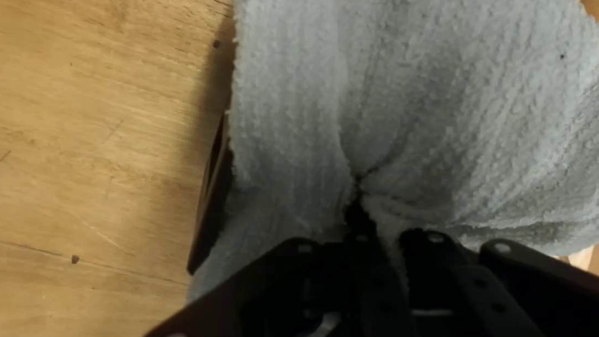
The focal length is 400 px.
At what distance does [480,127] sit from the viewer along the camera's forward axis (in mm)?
132

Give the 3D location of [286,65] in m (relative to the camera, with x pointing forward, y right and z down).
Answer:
(0.131, -0.004, -0.034)

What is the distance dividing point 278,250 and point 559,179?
102 millimetres

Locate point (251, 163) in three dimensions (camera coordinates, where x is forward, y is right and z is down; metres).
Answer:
(0.141, -0.017, -0.002)

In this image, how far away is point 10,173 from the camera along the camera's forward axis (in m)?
0.248

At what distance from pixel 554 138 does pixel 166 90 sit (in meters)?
0.208

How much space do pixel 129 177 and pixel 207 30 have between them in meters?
0.106

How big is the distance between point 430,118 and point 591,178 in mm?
60

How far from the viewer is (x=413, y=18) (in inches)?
5.25

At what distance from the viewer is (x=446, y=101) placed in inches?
5.29

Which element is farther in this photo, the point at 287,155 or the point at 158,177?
the point at 158,177

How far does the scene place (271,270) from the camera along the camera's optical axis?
105 mm

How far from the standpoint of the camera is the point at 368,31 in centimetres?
13.6

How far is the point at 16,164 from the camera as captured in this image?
0.248 meters

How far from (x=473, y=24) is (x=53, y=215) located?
0.858ft

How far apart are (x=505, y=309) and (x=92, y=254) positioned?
10.30 inches

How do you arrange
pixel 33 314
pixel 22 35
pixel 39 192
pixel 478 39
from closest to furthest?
pixel 478 39 < pixel 22 35 < pixel 39 192 < pixel 33 314

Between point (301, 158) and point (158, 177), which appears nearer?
point (301, 158)

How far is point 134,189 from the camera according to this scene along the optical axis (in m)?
0.264

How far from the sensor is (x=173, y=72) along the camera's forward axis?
248 mm

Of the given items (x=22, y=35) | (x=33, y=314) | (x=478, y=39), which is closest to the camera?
(x=478, y=39)

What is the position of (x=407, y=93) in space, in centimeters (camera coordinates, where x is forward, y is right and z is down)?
(13.9, 3.7, -2.6)

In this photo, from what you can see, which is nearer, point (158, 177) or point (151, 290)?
point (158, 177)
